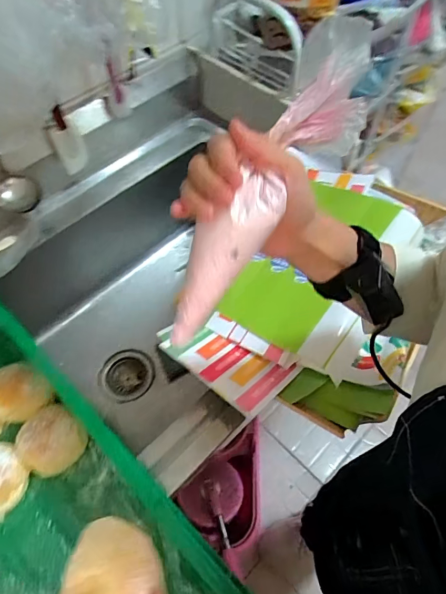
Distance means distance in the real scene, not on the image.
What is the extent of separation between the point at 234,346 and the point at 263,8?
24.92 inches

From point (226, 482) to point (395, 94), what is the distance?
1.088 metres

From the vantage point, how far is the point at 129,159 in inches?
34.14

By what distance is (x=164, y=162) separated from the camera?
858 millimetres

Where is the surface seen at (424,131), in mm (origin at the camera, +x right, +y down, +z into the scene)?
(727, -598, 1515)

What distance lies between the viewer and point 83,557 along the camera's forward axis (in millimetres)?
206

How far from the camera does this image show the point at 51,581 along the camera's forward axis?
0.470m

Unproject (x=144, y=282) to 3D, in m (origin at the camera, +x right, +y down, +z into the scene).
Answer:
(-0.183, -0.034, 0.978)

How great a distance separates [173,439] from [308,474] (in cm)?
84.0

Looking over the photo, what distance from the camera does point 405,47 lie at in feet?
3.049

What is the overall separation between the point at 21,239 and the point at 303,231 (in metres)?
0.585

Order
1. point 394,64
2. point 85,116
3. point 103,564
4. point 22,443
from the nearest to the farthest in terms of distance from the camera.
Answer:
1. point 103,564
2. point 22,443
3. point 85,116
4. point 394,64

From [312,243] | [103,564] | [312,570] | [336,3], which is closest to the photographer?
[103,564]

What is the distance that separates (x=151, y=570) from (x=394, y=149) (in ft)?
5.149

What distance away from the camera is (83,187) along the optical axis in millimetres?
816

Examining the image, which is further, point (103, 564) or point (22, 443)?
point (22, 443)

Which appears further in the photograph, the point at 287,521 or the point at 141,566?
the point at 287,521

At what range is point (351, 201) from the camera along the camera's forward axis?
662mm

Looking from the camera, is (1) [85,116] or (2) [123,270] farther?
(2) [123,270]

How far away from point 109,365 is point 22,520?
1.239 ft

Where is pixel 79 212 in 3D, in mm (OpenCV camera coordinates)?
(-273, -161, 801)

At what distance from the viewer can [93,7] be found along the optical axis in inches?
21.21

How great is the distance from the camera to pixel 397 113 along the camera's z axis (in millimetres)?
1189
